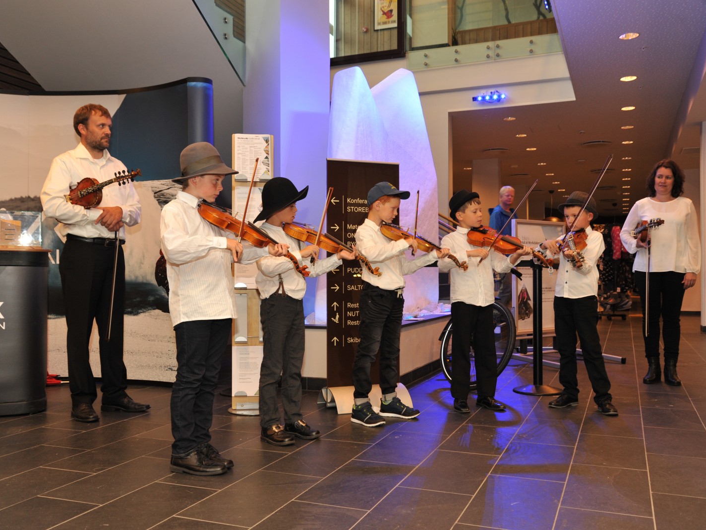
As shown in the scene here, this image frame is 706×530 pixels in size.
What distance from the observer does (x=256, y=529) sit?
227 centimetres

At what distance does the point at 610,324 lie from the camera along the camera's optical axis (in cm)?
1097

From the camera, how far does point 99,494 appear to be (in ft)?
8.66

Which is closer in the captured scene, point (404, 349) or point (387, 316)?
point (387, 316)

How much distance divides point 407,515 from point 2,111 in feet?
16.0

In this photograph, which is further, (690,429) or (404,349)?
(404,349)

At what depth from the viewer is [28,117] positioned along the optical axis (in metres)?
5.42

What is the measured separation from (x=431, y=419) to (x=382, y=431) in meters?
0.45

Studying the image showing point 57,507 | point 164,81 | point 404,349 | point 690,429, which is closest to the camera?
point 57,507

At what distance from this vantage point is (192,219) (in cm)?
300

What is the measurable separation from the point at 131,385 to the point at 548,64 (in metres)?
7.12

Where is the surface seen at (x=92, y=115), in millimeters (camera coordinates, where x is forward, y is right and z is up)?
(4056, -1680, 964)

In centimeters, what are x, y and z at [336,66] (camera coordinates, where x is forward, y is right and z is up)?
(979, -25, 306)

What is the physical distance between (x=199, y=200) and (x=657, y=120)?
10.2m

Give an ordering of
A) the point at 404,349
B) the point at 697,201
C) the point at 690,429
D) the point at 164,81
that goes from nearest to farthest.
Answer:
the point at 690,429 → the point at 404,349 → the point at 164,81 → the point at 697,201

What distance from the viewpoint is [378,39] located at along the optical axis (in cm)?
974

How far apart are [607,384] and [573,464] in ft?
4.10

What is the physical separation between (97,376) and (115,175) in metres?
2.20

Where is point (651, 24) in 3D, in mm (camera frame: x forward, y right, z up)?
(6450, 3009, 2426)

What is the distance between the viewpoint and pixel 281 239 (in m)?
3.55

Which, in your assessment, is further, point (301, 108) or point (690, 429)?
point (301, 108)

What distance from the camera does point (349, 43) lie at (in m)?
9.69

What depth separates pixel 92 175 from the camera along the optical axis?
410cm
